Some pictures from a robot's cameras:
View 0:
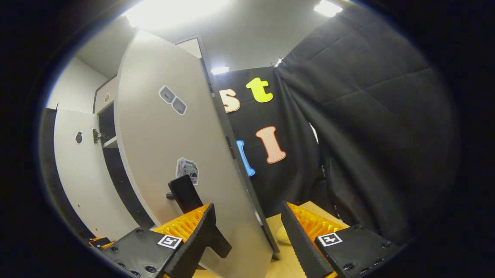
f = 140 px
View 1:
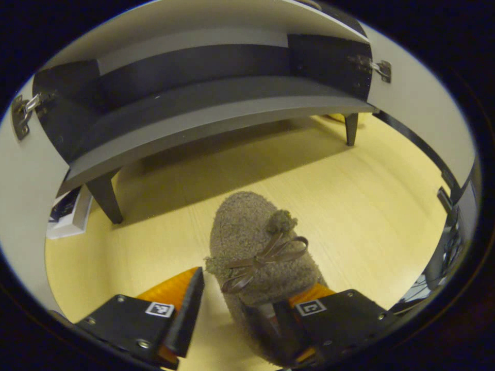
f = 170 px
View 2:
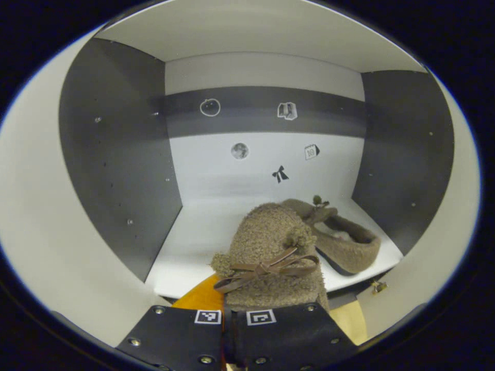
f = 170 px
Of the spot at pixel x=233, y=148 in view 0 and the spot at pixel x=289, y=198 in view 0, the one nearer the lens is the spot at pixel x=233, y=148 in view 0.
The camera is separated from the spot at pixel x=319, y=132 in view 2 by 31.8 centimeters.
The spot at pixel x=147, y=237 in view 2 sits 20.4 centimeters from the camera.
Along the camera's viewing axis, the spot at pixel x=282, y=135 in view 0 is 110.7 centimeters out.
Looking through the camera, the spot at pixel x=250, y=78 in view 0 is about 114.7 centimeters away.
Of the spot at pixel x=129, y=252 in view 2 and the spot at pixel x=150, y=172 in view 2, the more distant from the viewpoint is the spot at pixel x=150, y=172 in view 2.
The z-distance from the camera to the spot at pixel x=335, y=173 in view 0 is 85.9 centimeters.
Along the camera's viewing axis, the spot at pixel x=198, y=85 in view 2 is 25.8 centimeters out.
